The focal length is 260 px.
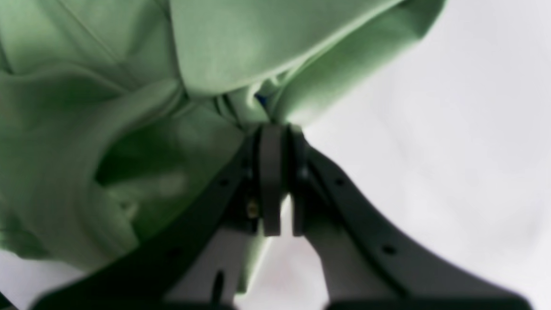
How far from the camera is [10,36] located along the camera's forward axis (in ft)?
0.386

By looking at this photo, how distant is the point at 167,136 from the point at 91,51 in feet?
0.171

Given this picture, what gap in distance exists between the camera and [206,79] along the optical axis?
121mm

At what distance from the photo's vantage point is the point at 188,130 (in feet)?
0.423

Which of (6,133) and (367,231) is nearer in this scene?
(367,231)

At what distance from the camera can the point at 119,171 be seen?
129mm

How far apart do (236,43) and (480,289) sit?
0.119m

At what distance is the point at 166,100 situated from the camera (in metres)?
0.124

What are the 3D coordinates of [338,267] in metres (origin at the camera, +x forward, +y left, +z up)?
(0.074, -0.018, -0.032)

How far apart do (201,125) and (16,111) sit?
0.081 meters

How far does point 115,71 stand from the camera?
0.126 m

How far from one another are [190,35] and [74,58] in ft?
0.184

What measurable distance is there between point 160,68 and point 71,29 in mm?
43

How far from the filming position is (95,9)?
0.402 ft

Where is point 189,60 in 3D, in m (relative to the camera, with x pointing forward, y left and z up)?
(0.121, 0.039, 0.043)

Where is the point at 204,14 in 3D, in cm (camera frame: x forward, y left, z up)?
(12.1, 3.2, 6.4)

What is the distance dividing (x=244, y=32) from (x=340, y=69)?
4.8cm

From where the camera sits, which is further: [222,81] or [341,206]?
[222,81]

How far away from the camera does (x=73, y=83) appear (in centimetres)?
12.2

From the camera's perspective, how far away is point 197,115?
129 mm
